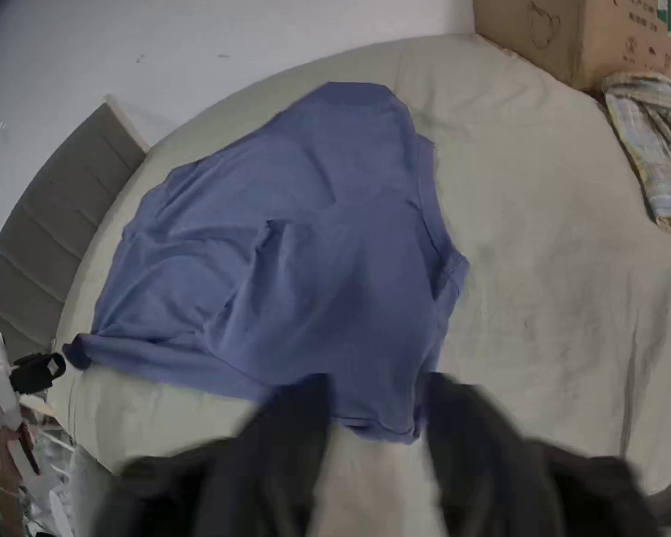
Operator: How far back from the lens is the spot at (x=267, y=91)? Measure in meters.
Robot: Depth: 0.673m.
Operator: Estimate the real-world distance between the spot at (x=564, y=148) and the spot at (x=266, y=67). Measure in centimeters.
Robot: 100.4cm
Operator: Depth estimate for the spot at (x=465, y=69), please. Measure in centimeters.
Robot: Maybe 40.0cm.
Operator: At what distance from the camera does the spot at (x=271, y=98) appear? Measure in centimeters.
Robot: I'd say 61.1cm.
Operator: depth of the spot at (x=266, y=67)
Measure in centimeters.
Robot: Close to 78.8cm.
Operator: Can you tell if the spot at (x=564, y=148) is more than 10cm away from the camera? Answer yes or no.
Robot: Yes.
